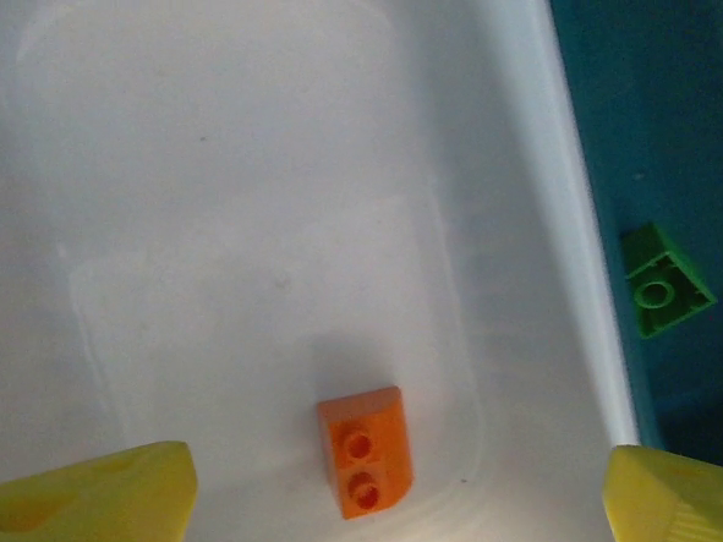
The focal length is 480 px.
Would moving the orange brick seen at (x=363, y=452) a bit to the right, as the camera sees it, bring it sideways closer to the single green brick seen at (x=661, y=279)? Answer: yes
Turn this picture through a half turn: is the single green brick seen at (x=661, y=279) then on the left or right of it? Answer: left
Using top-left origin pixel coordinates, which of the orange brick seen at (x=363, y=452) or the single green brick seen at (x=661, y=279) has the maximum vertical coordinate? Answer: the orange brick
